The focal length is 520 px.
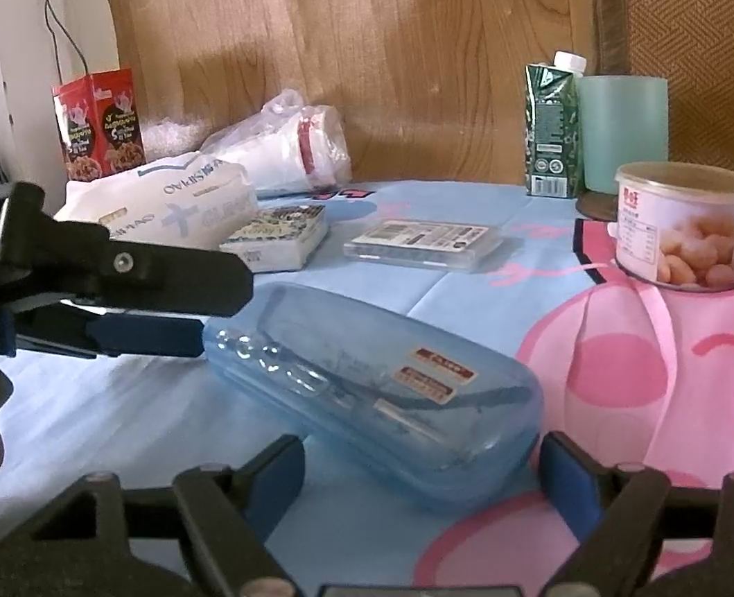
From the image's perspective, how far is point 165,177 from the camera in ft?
1.164

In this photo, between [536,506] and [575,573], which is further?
[536,506]

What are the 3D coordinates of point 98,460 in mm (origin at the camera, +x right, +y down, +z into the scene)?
(-111, 63, 182)

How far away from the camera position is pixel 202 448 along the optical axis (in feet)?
0.594

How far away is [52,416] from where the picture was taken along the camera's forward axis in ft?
0.704

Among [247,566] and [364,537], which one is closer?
[247,566]

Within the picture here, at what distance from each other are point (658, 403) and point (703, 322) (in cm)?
6.2

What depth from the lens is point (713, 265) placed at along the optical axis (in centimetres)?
21.7

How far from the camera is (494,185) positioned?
0.458 metres

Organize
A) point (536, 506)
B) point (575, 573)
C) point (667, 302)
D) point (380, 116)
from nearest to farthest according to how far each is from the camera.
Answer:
point (575, 573)
point (536, 506)
point (667, 302)
point (380, 116)

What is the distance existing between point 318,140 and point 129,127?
0.988 feet

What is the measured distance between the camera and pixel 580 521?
0.306 feet

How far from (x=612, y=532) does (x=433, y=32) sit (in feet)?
1.690

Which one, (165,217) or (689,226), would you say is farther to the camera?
(165,217)

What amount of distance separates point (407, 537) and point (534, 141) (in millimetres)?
369

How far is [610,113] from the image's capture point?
35.6 centimetres

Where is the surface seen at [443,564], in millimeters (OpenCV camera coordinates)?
(19, 71, 123)

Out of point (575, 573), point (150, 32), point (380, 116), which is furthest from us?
point (150, 32)

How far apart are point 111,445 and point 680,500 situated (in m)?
0.200

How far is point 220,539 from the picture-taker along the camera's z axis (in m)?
0.067

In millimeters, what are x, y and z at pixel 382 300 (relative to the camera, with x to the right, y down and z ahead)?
(8, 1, 264)

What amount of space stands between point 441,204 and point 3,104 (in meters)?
0.763

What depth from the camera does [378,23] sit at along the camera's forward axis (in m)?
0.497
